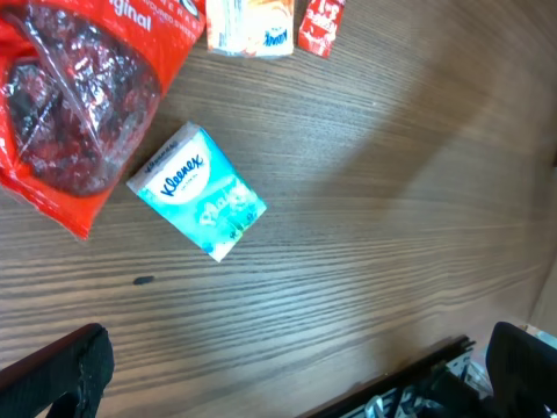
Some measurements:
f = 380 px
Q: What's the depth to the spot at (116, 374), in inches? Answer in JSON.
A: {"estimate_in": 10.5}
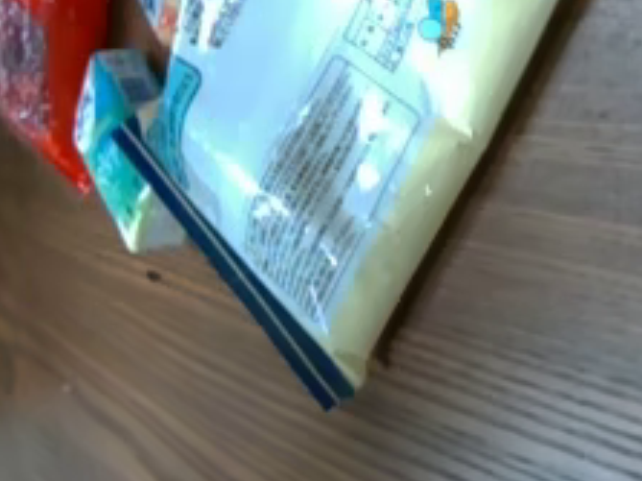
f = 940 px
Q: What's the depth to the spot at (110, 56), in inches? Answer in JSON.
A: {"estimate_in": 16.2}
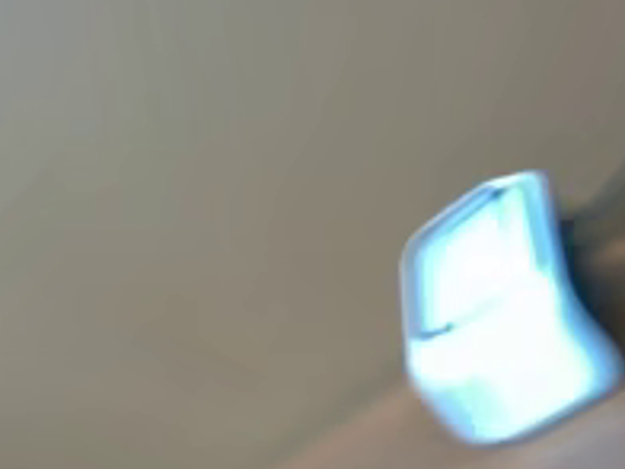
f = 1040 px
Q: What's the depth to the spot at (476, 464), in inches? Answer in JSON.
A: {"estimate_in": 22.0}
